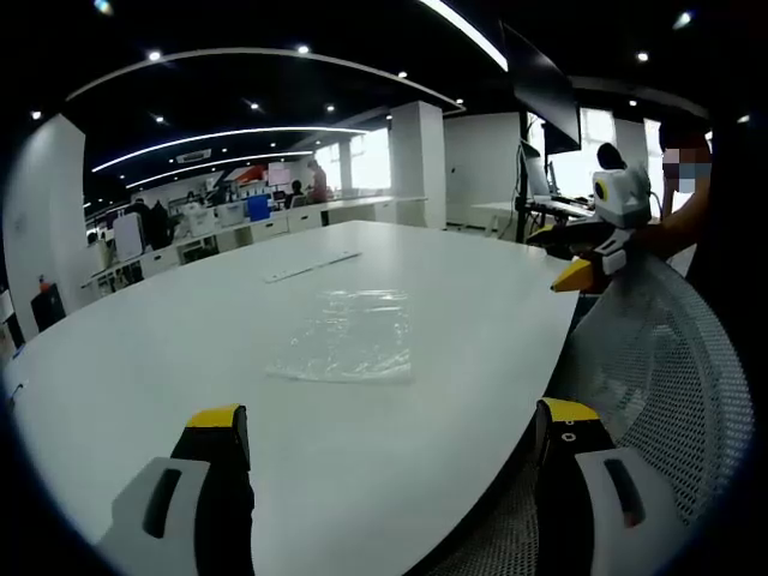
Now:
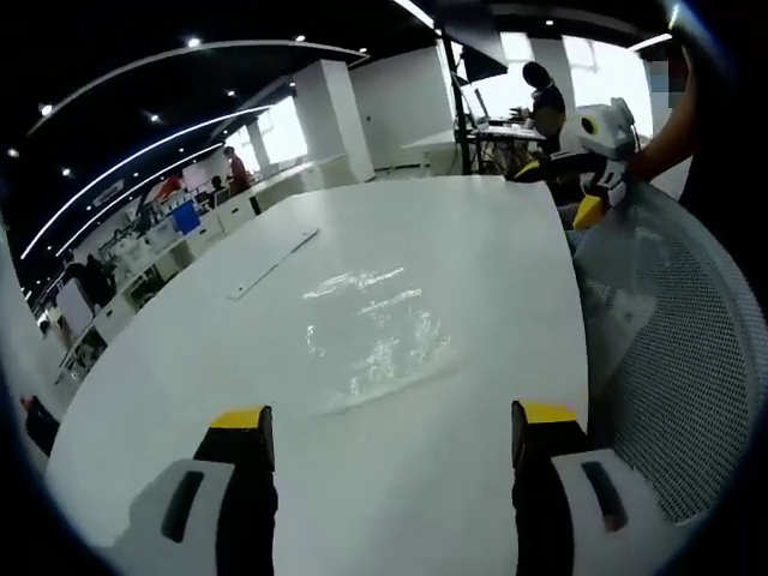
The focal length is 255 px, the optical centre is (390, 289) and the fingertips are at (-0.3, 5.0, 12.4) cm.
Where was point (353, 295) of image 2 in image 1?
[360, 307]
